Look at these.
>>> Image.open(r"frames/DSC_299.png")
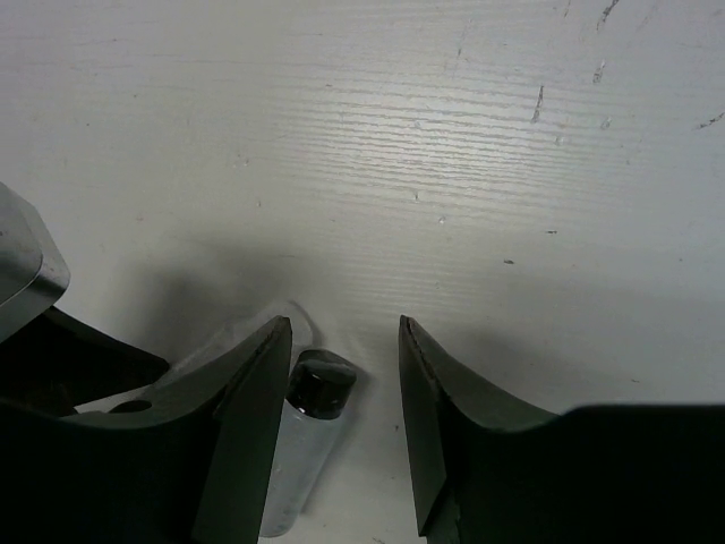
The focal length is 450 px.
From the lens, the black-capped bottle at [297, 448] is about 8in away.
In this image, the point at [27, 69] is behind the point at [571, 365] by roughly 3in.
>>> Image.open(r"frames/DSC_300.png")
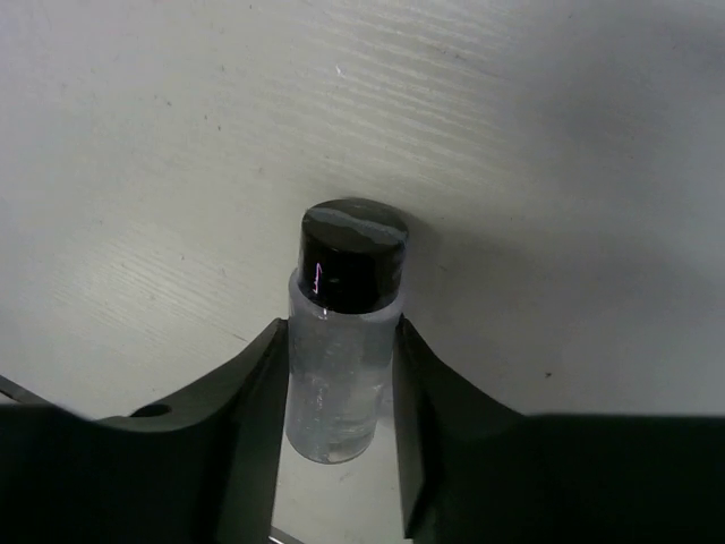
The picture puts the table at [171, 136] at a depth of 6in.
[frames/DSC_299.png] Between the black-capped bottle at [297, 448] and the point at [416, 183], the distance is 5in.
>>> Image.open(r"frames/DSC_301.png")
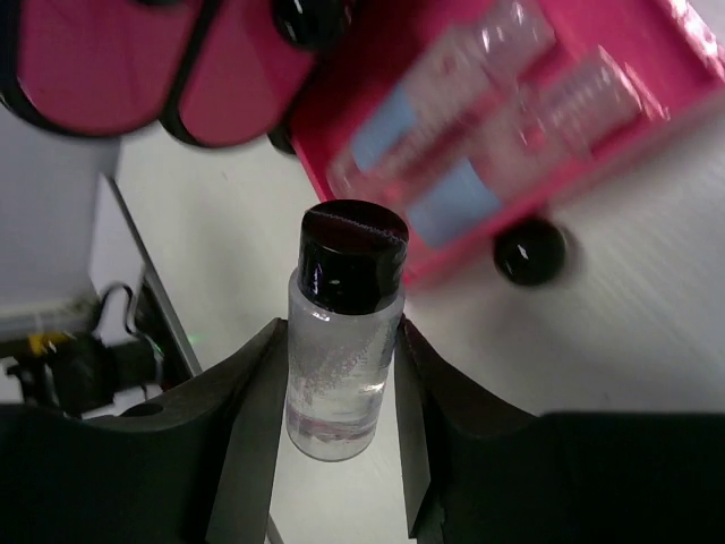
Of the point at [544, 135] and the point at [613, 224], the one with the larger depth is the point at [613, 224].
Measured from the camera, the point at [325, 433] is 6in away.
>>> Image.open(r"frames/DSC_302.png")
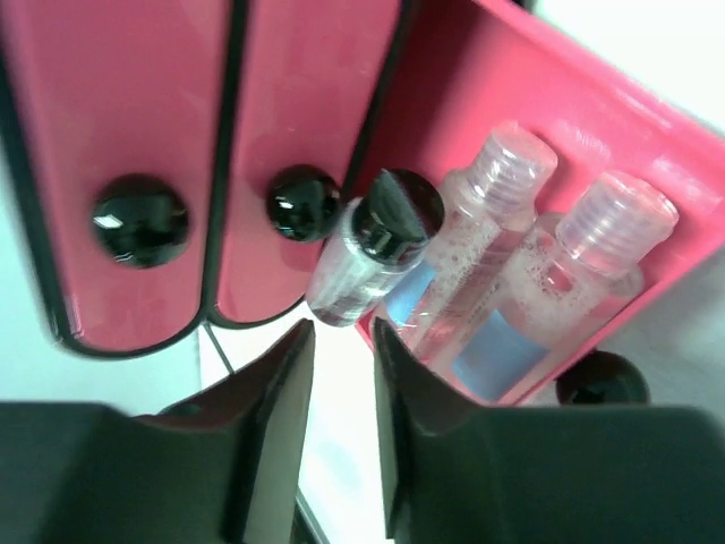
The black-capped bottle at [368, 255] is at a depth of 6in.
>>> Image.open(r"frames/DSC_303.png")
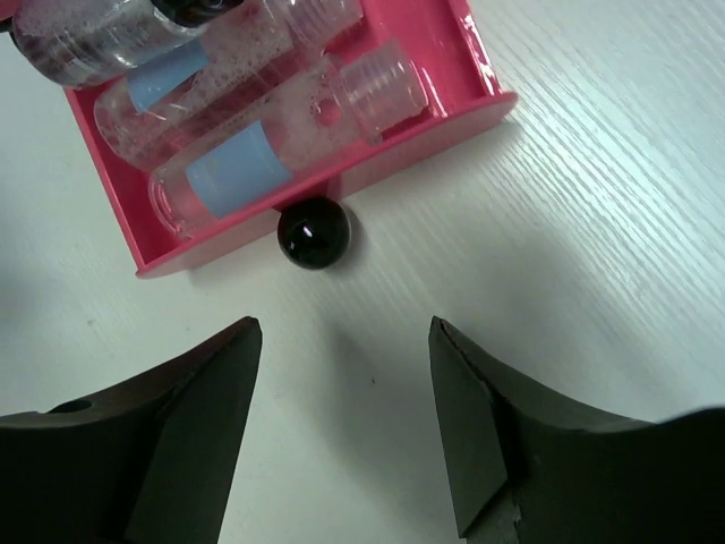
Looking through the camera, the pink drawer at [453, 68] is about 6in away.
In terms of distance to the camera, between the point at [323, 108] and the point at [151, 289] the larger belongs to the point at [151, 289].
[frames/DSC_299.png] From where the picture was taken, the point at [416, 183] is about 8in away.
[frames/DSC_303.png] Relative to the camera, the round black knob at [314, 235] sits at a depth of 7in.
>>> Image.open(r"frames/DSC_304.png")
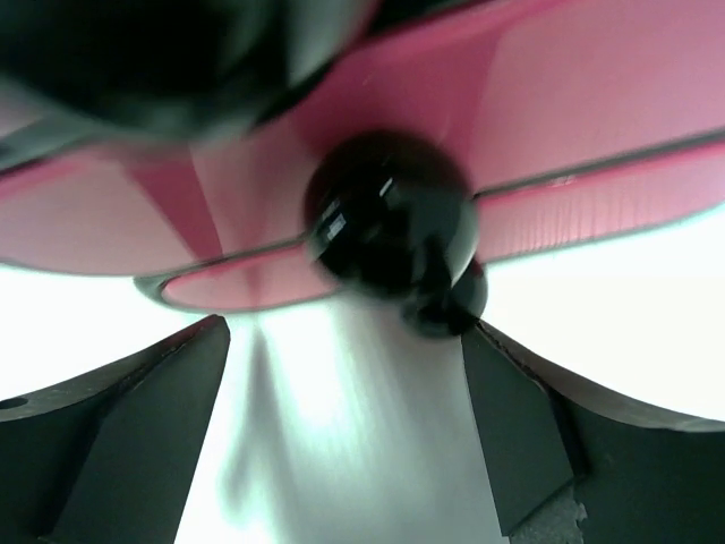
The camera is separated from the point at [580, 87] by 3in.
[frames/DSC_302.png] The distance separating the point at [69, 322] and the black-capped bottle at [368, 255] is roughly 5in.
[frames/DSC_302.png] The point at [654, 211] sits 5in from the camera.
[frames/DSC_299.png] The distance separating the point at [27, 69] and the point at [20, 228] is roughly 9in.
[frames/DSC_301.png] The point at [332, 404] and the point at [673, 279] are 6in apart.
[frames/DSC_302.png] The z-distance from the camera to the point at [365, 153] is 7in.
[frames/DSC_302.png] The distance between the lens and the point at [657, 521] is 1in.
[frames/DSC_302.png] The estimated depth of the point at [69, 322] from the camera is 7in.
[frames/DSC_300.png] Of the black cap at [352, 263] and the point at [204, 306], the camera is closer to the black cap at [352, 263].
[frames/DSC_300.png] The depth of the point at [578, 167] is 4in.
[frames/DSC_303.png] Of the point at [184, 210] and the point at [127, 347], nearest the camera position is the point at [184, 210].
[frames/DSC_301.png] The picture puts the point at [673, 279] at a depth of 7in.
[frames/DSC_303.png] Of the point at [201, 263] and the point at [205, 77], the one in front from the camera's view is the point at [205, 77].
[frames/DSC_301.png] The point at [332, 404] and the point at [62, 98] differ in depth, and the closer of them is the point at [332, 404].
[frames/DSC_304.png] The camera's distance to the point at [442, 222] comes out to 3in.
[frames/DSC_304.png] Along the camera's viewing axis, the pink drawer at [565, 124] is 3in out.
